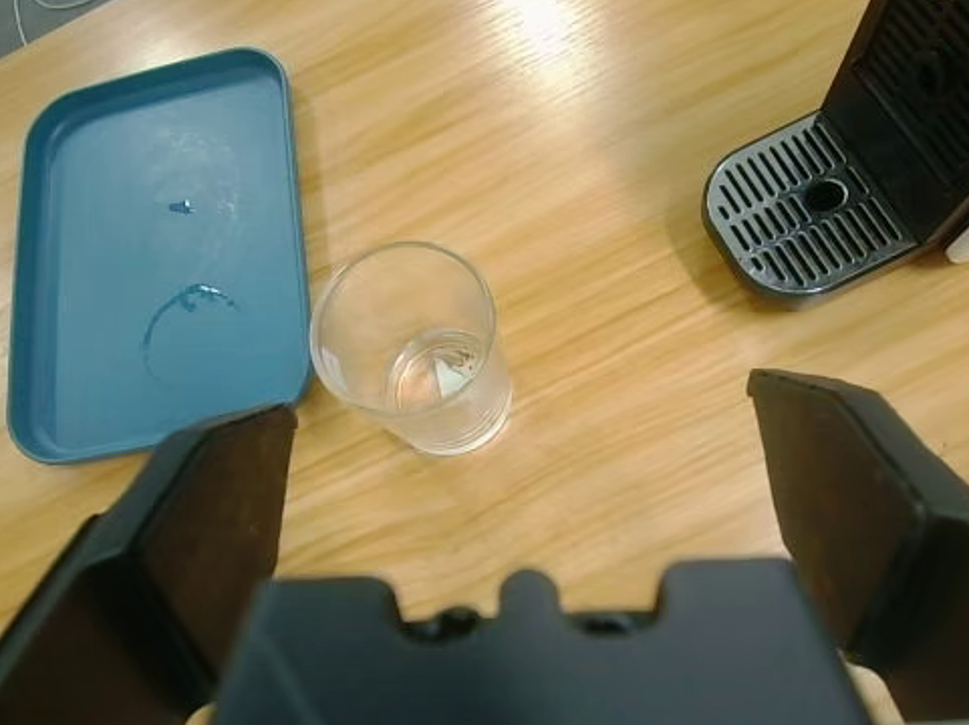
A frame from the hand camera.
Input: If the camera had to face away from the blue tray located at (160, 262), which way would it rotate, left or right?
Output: Right.
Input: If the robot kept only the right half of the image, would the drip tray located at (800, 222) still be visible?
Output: Yes.
